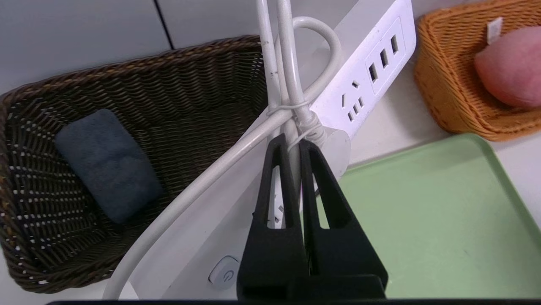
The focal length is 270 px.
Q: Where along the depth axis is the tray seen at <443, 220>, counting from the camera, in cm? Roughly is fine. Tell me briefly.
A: The tray seen at <443, 220> appears at a camera distance of 38 centimeters.
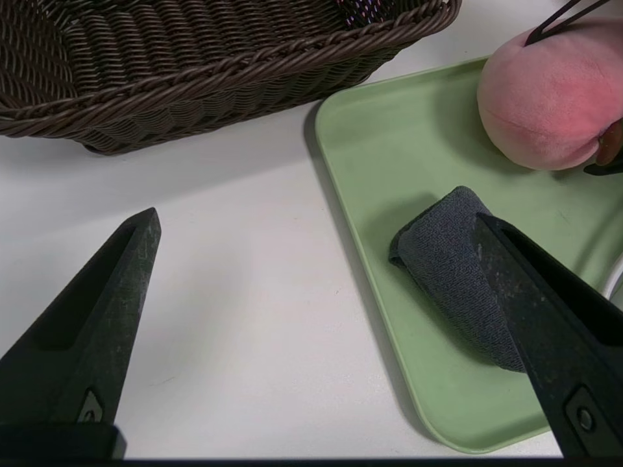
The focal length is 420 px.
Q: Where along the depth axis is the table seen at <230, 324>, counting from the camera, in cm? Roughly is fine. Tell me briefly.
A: The table seen at <230, 324> appears at a camera distance of 28 centimeters.
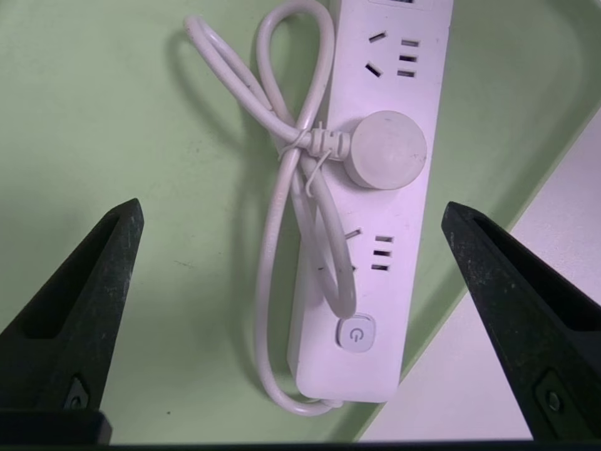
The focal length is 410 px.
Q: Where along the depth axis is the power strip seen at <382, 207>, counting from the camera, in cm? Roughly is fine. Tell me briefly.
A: The power strip seen at <382, 207> appears at a camera distance of 18 centimeters.
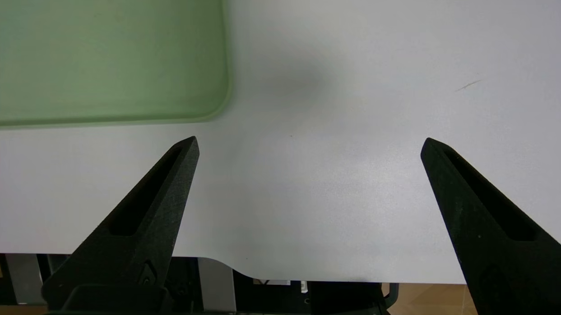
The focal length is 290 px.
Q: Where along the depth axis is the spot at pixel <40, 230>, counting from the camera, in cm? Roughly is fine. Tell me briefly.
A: The spot at pixel <40, 230> appears at a camera distance of 32 centimeters.
